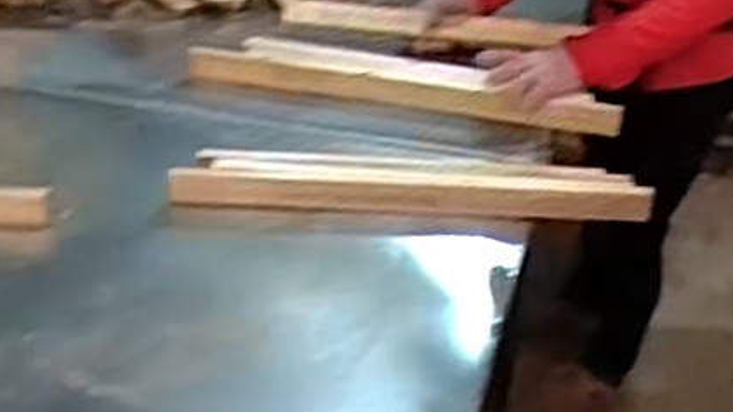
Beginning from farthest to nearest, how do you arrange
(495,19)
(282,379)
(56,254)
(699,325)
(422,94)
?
(699,325), (495,19), (422,94), (56,254), (282,379)

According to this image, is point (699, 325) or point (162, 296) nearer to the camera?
point (162, 296)

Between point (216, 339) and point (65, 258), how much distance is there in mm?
204

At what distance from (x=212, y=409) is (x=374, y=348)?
0.182 metres

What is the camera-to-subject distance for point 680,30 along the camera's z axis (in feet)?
4.955

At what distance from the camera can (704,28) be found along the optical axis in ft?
4.939

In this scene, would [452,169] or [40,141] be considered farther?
[40,141]

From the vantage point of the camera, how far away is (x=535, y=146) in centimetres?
153.6

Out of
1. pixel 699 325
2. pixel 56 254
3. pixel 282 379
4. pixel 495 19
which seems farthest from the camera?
pixel 699 325

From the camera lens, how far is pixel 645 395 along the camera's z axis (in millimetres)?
2325

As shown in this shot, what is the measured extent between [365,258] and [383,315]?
0.121 m

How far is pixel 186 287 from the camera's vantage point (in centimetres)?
122.4

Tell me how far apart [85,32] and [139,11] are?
14.0cm

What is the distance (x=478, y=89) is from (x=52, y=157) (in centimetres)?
56.1

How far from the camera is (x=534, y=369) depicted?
6.884 feet

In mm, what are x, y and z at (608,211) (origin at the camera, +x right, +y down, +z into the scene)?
(280, 6, 1318)

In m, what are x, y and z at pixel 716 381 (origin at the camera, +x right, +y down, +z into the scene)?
(0.678, 0.340, 2.209)

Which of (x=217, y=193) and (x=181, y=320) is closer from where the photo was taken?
(x=181, y=320)

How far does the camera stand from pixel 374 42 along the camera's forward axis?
5.574 feet

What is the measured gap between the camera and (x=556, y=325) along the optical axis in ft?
6.796

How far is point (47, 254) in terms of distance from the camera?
1.229 m

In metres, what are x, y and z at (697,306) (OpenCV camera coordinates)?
(0.666, 0.203, 2.299)

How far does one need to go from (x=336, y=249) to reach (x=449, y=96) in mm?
322
